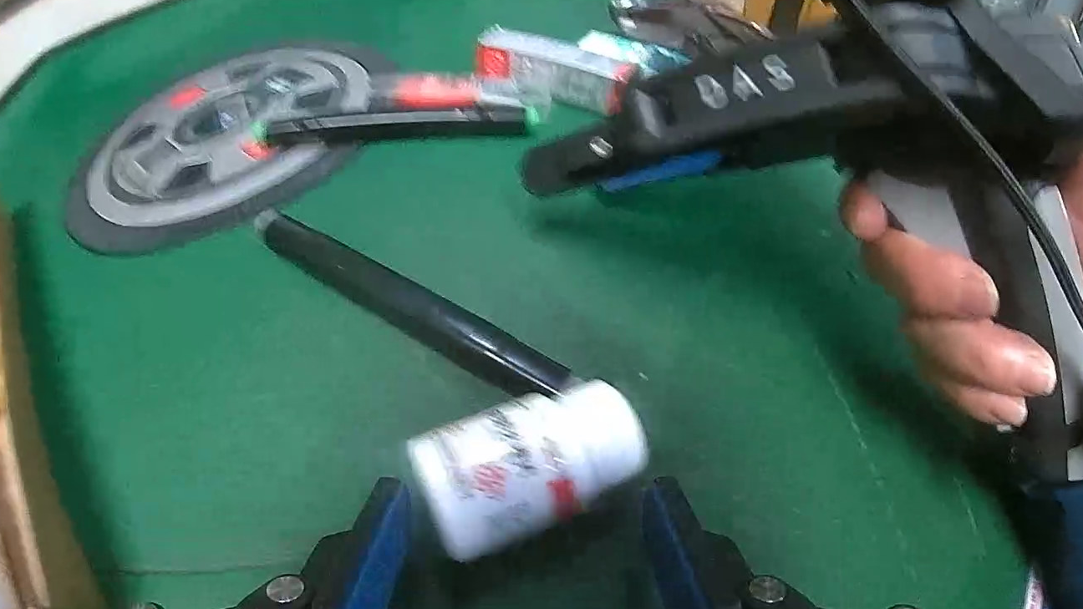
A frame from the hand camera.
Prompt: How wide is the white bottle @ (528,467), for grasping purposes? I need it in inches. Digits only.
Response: 1.3

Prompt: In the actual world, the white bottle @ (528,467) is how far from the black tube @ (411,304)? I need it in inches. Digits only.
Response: 3.0

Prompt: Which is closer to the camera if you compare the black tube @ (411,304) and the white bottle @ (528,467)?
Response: white bottle

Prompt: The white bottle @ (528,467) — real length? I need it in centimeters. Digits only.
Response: 5.8

